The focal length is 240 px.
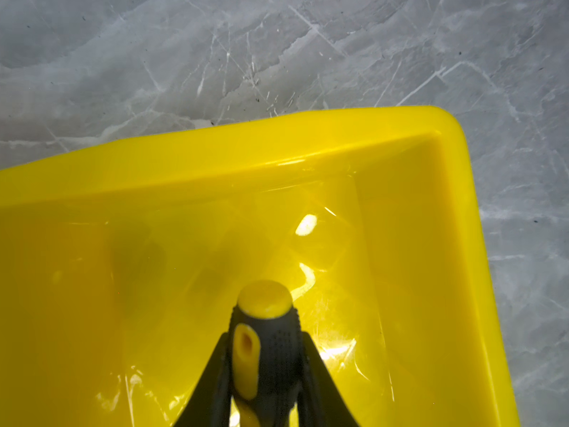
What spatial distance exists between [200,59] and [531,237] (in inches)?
10.27

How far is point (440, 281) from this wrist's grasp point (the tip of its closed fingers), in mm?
74

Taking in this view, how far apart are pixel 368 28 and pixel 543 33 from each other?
0.139 meters

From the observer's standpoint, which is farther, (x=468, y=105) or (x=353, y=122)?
(x=468, y=105)

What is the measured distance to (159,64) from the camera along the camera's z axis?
15.0cm

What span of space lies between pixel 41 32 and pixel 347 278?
0.244 m

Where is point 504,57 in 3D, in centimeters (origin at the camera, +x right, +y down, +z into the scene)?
(16.2, -10.9, 18.8)

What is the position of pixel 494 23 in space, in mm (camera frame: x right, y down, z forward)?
(156, -133, 188)

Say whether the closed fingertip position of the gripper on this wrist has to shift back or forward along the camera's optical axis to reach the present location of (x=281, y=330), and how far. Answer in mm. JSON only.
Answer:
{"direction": "back", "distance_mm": 23}

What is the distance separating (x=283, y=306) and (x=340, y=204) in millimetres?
99

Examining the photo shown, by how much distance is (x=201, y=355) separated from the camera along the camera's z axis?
144 millimetres

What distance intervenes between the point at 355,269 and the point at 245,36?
0.163 metres

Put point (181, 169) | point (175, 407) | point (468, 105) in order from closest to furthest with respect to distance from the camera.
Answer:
point (181, 169)
point (175, 407)
point (468, 105)

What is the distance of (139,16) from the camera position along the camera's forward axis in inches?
5.86

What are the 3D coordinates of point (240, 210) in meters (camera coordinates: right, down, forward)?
(-0.028, -0.002, 0.151)

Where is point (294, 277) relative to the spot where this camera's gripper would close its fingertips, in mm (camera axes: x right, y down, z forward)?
(13, -12, 60)

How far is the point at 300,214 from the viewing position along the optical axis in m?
0.156

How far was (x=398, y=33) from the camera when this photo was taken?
0.176 m

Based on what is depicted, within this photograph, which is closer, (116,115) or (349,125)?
(349,125)

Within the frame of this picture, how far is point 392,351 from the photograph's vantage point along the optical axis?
0.151 meters

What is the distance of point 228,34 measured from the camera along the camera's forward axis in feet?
0.516

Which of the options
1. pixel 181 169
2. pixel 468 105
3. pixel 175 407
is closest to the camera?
pixel 181 169

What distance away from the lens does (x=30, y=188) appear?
0.072 meters

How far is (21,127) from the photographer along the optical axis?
136 mm

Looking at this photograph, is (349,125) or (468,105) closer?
(349,125)

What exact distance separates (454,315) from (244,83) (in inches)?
6.38

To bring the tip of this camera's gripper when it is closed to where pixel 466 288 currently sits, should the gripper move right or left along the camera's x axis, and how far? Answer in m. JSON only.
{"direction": "right", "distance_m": 0.073}
